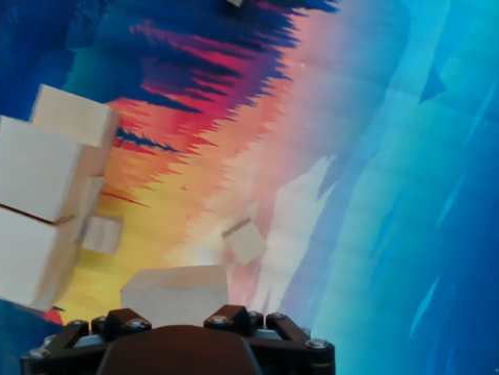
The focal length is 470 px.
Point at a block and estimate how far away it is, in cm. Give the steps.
Location: (244, 239)
Endpoints: (235, 225), (255, 257)
Size in the image = sqrt((255 - 235)**2 + (257 - 225)**2) = 38 px
Physical size ~ 3.4 cm
Depth = focal length * physical size / size in the image = 470 * 3.4 / 38 = 42.1 cm
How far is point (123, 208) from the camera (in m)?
0.451
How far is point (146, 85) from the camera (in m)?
0.443
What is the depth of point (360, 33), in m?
0.436
